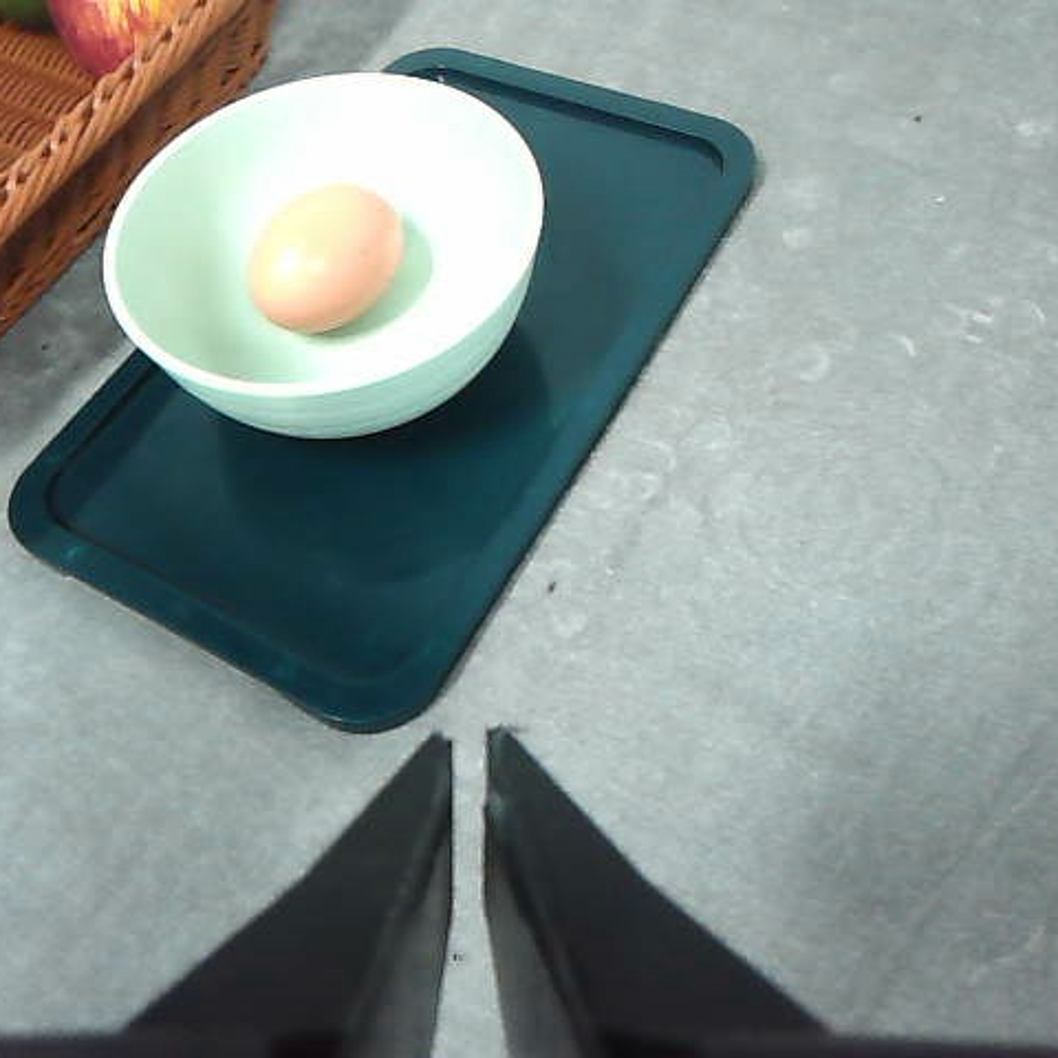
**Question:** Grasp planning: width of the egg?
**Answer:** 2.1 inches

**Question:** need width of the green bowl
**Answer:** 4.9 inches

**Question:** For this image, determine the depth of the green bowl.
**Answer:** 13.0 inches

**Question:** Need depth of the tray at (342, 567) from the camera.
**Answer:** 12.2 inches

